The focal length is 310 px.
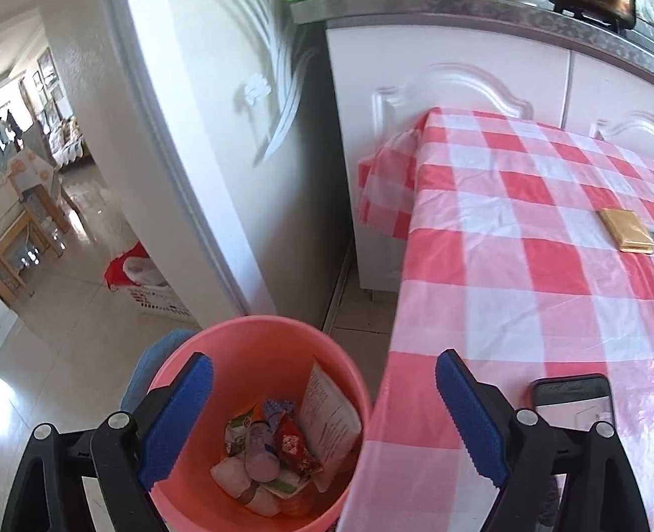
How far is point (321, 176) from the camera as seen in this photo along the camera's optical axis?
712mm

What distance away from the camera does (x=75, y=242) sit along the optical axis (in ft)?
5.171

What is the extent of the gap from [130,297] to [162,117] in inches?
38.41

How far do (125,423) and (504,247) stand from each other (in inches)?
10.27

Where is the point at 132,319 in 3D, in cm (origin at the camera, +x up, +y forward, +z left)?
(-20.5, 102.5, 76.6)

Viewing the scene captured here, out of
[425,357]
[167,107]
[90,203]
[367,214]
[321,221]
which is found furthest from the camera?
[90,203]

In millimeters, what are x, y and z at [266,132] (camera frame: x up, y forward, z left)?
(213, 454, 96)

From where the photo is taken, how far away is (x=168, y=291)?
2.836ft

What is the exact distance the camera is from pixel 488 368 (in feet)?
0.526

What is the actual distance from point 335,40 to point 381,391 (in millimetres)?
488

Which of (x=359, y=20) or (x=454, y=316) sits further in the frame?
(x=359, y=20)

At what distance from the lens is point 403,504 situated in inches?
4.65

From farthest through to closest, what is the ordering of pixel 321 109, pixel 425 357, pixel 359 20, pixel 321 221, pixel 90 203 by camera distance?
pixel 90 203, pixel 321 221, pixel 321 109, pixel 359 20, pixel 425 357

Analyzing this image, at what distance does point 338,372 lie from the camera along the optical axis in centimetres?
27.2

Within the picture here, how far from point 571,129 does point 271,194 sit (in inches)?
21.60

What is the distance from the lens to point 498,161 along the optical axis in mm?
307

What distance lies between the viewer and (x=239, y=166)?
40.0cm

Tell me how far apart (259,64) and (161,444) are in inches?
19.26

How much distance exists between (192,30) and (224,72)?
0.269 feet

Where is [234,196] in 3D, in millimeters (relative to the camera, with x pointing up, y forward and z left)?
(95, 400, 127)

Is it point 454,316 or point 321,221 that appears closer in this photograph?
point 454,316

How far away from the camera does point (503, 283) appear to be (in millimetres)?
199

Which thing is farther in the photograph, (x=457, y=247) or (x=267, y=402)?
(x=267, y=402)
